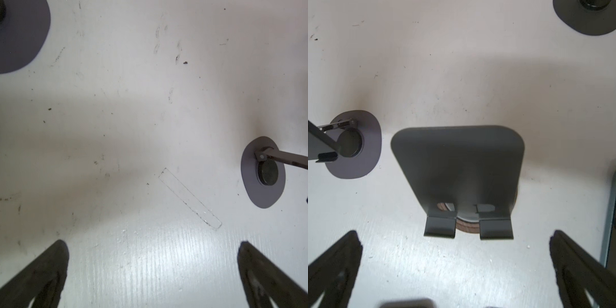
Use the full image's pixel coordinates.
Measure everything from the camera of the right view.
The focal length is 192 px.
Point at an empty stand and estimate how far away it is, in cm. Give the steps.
Pixel: (456, 173)
Edge pixels: (408, 182), (518, 182)
Span in pixels = 518 - 408 = 110 px
True span ~ 6.6 cm
Distance from the camera = focal length * true span / span in pixels = 192 * 6.6 / 110 = 11.5 cm
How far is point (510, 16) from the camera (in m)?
0.234
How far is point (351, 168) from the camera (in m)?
0.242
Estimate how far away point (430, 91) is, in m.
0.239
